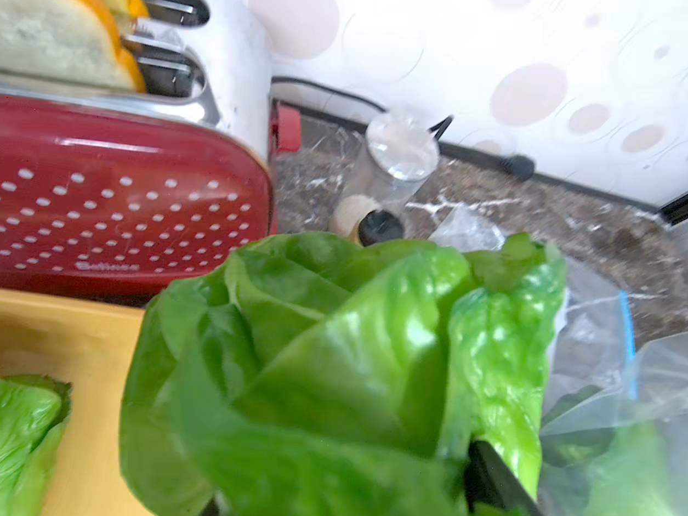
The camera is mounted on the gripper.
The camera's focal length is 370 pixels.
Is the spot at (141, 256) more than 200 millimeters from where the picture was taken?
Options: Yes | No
Yes
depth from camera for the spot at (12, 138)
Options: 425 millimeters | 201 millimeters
201 millimeters
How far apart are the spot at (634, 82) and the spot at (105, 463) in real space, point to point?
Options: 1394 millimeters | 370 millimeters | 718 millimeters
718 millimeters
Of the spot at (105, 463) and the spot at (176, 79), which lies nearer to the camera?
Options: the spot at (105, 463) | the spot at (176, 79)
the spot at (176, 79)
